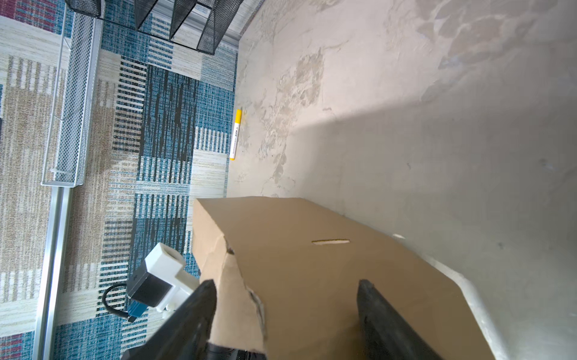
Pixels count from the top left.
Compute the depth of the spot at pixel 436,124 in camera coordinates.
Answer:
6.8 inches from the camera.
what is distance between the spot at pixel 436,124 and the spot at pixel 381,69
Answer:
Around 3.4 inches.
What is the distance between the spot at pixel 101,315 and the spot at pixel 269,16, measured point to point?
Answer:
Around 34.4 inches.
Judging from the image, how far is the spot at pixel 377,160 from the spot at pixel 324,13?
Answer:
Around 9.4 inches, point to point.
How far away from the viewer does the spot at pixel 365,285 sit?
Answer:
The depth is 3.5 inches.
